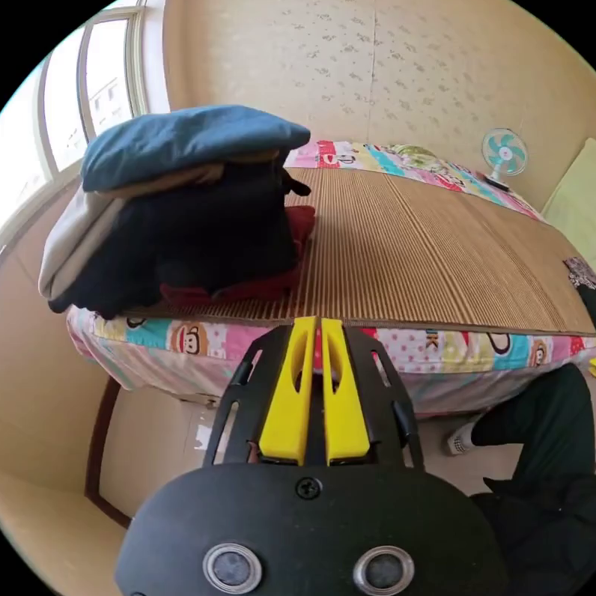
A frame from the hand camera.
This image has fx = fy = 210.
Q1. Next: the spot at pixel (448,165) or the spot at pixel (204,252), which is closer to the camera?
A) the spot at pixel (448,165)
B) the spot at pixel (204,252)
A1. B)

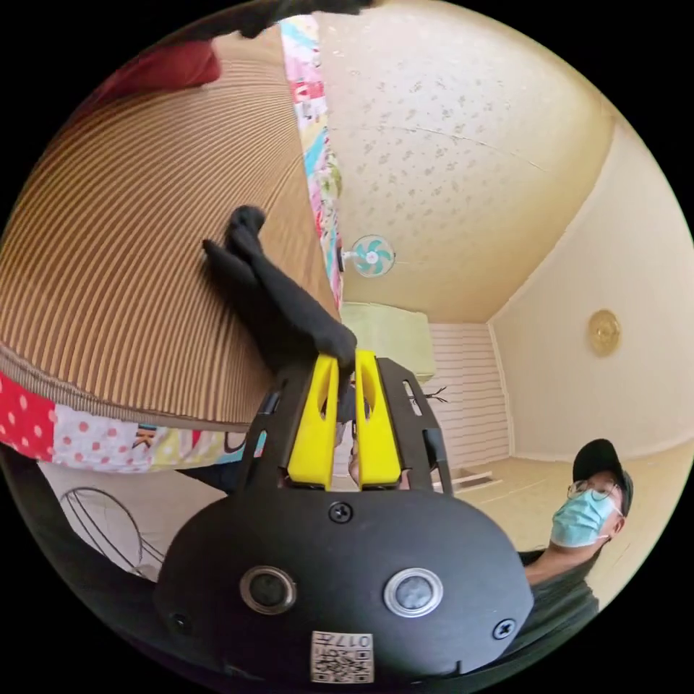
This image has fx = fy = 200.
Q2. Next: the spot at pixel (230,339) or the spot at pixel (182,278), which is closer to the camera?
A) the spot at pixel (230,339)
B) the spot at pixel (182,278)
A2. B)

